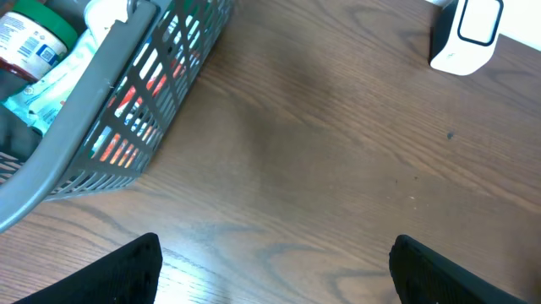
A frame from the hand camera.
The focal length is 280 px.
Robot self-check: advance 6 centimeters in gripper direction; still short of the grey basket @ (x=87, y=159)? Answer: Yes
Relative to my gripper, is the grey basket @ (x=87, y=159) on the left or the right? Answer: Left
